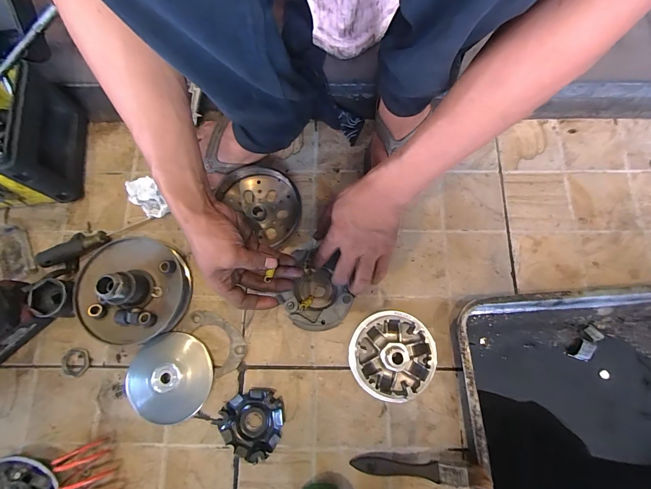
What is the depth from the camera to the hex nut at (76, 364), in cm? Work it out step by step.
Edge pixels: (60, 362), (91, 362)
Real size across the view ≈ 4.4 cm
Apparent size = 91 − 60 = 31 px
Focal length ≈ 320 px
Depth = focal length × real size / apparent size = 320 × 4.4 / 31 = 45.4 cm
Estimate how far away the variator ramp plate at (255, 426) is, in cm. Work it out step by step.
Edge pixels: (253, 387), (253, 464)
Real size across the view ≈ 10.3 cm
Apparent size = 464 − 387 = 77 px
Depth = focal length × real size / apparent size = 320 × 10.3 / 77 = 42.8 cm
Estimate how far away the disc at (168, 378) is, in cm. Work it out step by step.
Edge pixels: (170, 332), (169, 424)
Real size across the view ≈ 12.9 cm
Apparent size = √((170 − 169)² + (424 − 332)²) = 92 px
Depth = focal length × real size / apparent size = 320 × 12.9 / 92 = 44.9 cm
